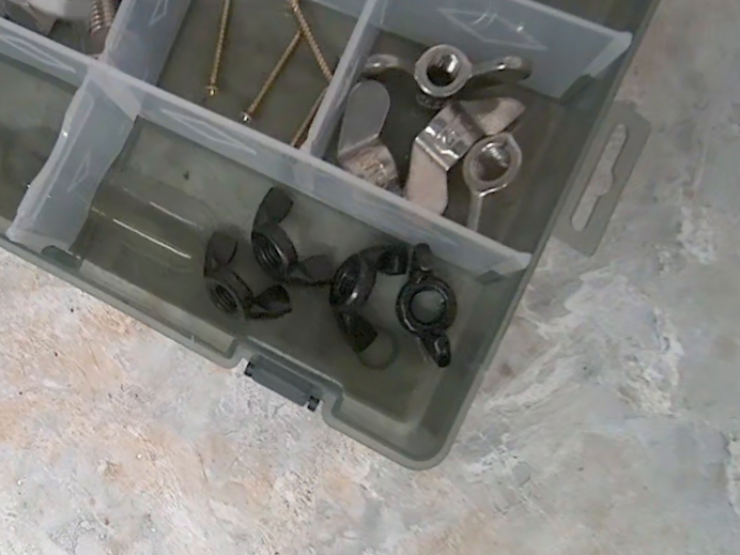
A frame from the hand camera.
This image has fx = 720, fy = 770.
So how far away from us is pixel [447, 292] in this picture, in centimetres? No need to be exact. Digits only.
28

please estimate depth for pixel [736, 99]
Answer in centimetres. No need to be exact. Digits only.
30

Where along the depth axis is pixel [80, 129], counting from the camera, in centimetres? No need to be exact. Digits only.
23

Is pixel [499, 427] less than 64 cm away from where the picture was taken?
yes

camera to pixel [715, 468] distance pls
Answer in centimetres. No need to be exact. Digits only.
29

